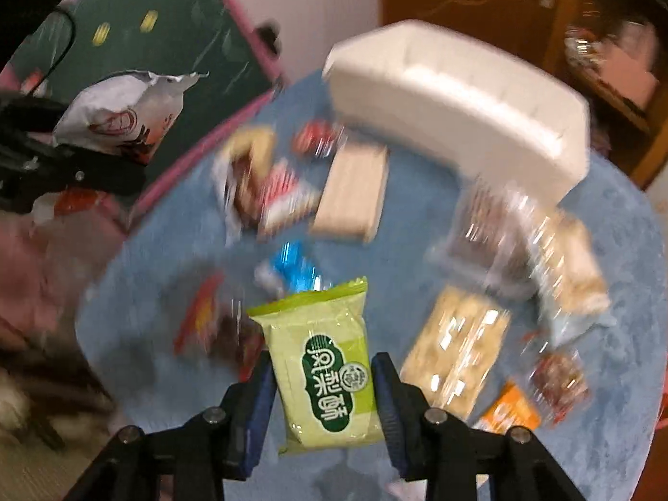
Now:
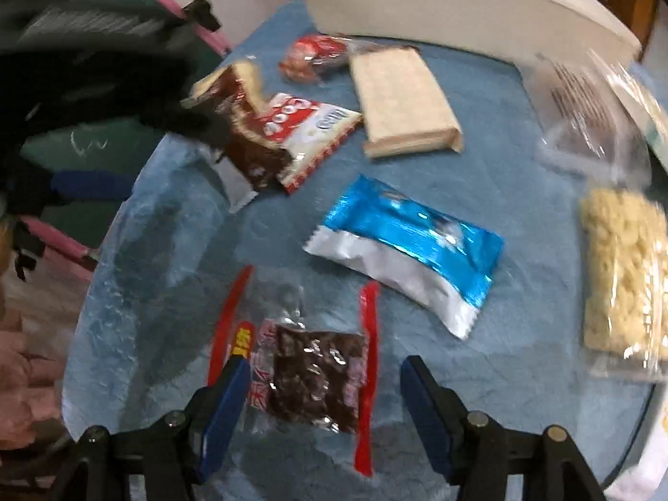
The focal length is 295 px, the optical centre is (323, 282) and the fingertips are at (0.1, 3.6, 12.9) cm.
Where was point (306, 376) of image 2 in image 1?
[230, 334]
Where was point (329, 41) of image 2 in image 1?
[329, 129]
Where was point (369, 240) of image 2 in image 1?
[282, 281]
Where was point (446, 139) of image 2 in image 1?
[360, 227]
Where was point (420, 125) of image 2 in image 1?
[348, 214]
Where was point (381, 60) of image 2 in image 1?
[356, 156]
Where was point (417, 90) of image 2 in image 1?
[363, 187]
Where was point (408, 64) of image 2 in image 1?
[371, 164]
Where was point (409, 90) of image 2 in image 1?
[358, 186]
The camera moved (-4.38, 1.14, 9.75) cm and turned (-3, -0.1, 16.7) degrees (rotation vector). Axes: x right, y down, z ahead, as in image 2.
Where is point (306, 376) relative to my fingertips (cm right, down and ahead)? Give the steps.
Match in image 1: (230, 334)
Lens distortion: small
With the camera's turn undone = (230, 334) rotated by (3, 0.1, -16.7) degrees = (248, 343)
Parallax in x = 248 - 306 = -58 px
Pixels from centre = 248 - 323 = -75 px
Depth = (focal length * move right - pixels from centre * move ahead) / parallax = (295 * (-4.38) - (-75) * 9.75) / (-58) = (-1292.1 - (-731.25)) / (-58) = -560.85 / (-58) = 9.7 cm
Right of the camera = (x - centre x) * depth / focal length = (306 - 323) * 9.7 / 295 = -0.6 cm
Down from the camera = (y - centre y) * depth / focal length = (376 - 282) * 9.7 / 295 = 3.1 cm
From the fingertips = (right, down, depth) - fingertips = (-0.6, 3.1, 9.7) - (0.1, 3.6, 12.9) = (-0.7, -0.5, -3.2) cm
Between the fingers? maybe
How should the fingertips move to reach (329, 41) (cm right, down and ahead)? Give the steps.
Match in image 1: (329, 129)
Lens distortion: too large to triangulate
Depth by eye ≈ 15.4 cm
Right of the camera ≈ 0.4 cm
Down from the camera ≈ -16.8 cm
From the fingertips = (right, down, depth) - fingertips = (0.4, -16.8, 15.4) - (0.1, 3.6, 12.9) = (0.3, -20.4, 2.5) cm
Between the fingers? no
